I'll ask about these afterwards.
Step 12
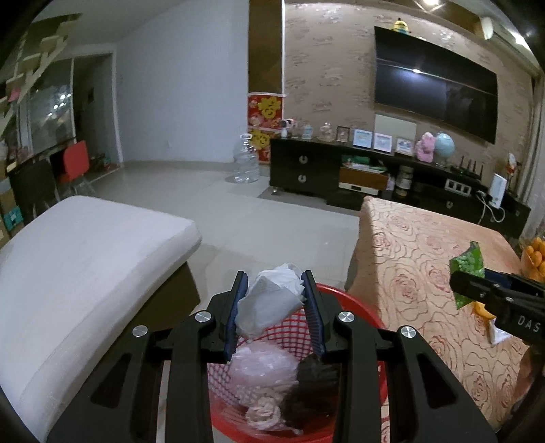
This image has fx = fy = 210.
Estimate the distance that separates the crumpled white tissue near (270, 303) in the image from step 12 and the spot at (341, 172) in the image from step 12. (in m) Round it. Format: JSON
{"answer_m": 1.4}
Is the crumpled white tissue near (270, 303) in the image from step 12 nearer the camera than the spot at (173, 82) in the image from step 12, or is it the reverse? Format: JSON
{"answer": "crumpled white tissue near (270, 303) in the image from step 12"}
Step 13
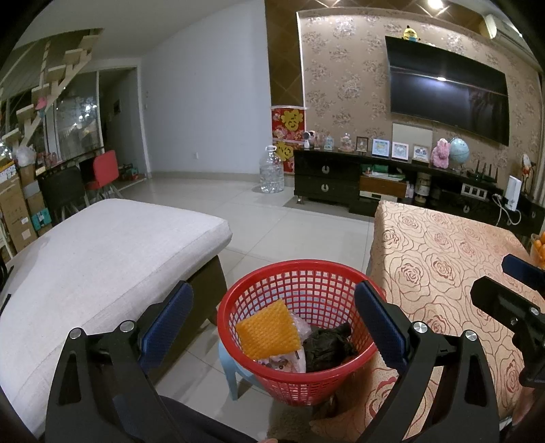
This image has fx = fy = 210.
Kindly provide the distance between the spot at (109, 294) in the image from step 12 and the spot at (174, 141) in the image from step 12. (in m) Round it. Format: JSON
{"answer_m": 2.4}
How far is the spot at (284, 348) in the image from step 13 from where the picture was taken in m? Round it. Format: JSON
{"answer_m": 0.2}
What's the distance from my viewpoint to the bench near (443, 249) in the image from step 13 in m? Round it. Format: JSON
{"answer_m": 0.4}
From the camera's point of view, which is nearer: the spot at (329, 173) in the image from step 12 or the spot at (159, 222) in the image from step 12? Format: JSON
{"answer": "spot at (159, 222) in the image from step 12"}
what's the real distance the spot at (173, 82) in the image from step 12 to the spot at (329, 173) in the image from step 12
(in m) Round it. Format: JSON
{"answer_m": 2.0}
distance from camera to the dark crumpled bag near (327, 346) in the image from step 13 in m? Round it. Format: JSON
{"answer_m": 0.2}
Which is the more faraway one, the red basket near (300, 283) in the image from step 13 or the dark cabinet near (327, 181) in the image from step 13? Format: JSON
{"answer": "dark cabinet"}
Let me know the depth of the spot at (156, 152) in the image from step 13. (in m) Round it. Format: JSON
{"answer_m": 2.8}
